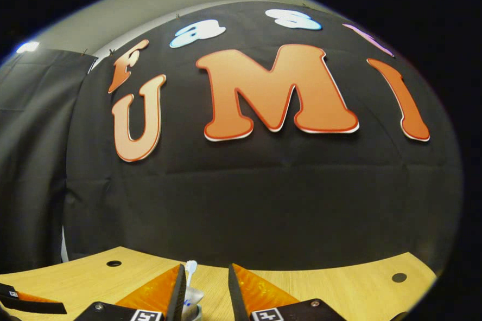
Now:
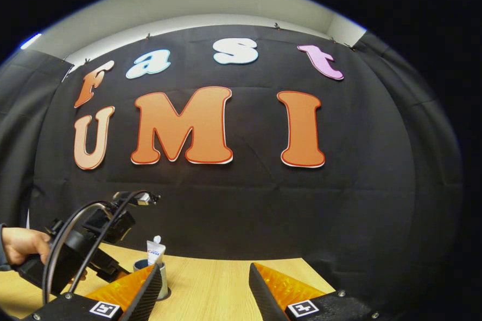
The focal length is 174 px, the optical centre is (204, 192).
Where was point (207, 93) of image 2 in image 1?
[296, 49]
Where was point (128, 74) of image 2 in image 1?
[173, 44]
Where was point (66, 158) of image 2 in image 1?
[105, 152]
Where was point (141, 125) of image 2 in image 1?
[213, 88]
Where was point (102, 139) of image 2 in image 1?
[153, 116]
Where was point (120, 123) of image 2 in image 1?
[177, 91]
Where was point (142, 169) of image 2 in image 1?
[225, 148]
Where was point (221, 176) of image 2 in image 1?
[348, 151]
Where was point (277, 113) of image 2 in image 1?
[377, 78]
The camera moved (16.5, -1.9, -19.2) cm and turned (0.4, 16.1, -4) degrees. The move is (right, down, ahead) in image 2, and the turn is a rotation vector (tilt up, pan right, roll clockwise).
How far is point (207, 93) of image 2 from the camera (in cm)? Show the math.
Same point in image 1: (296, 49)
Lens distortion: too large to triangulate
Estimated depth ≈ 48.3 cm
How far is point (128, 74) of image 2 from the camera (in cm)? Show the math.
Same point in image 1: (173, 44)
Lens distortion: too large to triangulate
Estimated depth ≈ 55.2 cm
